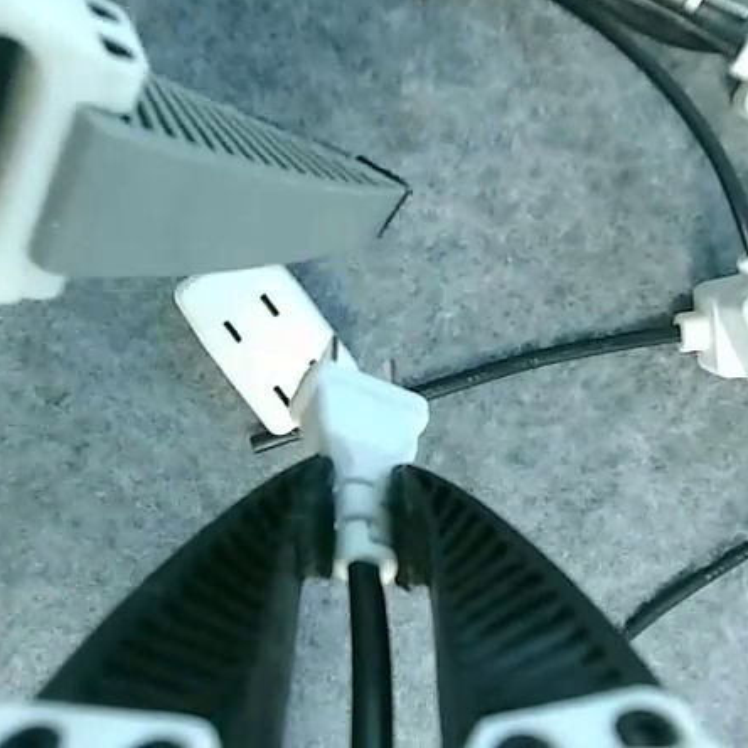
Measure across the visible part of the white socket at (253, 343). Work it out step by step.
Physical size ≈ 3.1 cm
Opposite edges: (220, 368), (312, 300)
Apparent size = √((312 - 220)² + (368 - 300)²) = 114 px
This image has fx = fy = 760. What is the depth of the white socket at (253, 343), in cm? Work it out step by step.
Depth = focal length · physical size / apparent size = 760 · 3.1 / 114 = 20.7 cm
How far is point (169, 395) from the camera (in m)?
0.222
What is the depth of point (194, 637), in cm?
8.8
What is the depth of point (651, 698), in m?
0.077
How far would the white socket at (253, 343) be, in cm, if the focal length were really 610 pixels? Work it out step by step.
Depth = focal length · physical size / apparent size = 610 · 3.1 / 114 = 16.6 cm
